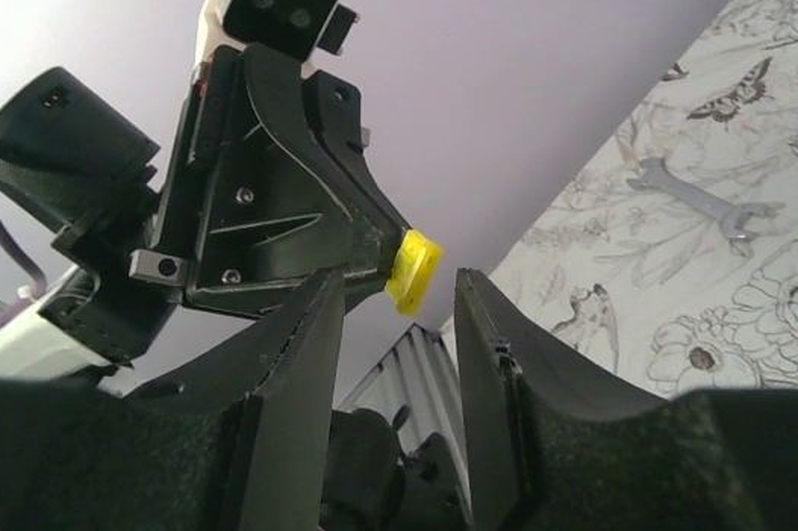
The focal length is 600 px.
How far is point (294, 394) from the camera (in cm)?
8.1
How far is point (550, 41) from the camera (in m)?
0.694
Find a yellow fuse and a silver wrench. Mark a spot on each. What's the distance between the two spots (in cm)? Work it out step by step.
Yellow fuse: pixel (420, 256), depth ≈ 14.4 cm
Silver wrench: pixel (732, 215), depth ≈ 48.0 cm
Difference in the image plane ≈ 26.1 cm
Depth difference = 48.0 − 14.4 = 33.6 cm
Distance = √(difference in the image plane² + depth difference²) = √(26.1² + 33.6²) = 42.5 cm
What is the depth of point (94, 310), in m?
0.304
